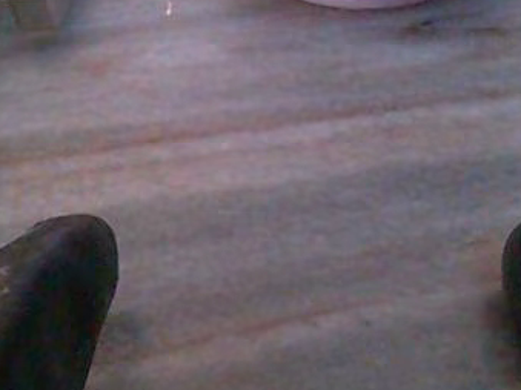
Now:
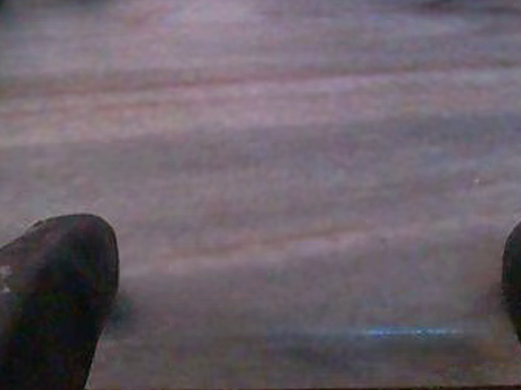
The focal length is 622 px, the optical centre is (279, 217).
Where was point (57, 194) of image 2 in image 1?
hidden
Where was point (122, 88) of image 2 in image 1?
[84, 149]
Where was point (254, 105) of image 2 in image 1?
[229, 160]
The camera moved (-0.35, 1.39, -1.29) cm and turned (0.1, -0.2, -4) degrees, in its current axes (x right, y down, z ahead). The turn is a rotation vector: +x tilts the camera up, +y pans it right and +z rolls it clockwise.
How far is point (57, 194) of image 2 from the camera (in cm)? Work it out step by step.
Same point in image 1: hidden, so can't triangulate
Depth ≈ 12.5 cm
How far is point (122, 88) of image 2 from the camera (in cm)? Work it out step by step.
Same point in image 1: (84, 149)
Lens distortion: small
Corrected for the turn = (84, 149) rotated by (-0.1, 0.2, 4) degrees = (92, 137)
Shift in y = 137 - 88 = 49 px
Pixels from centre = 137 - 217 = -80 px
Depth = (focal length · move down - pixels from centre · move ahead) / shift = (622 · 1.39 - (-80) · (-1.29)) / 49 = (864.58 - 103.2) / 49 = 761.38 / 49 = 15.5 cm
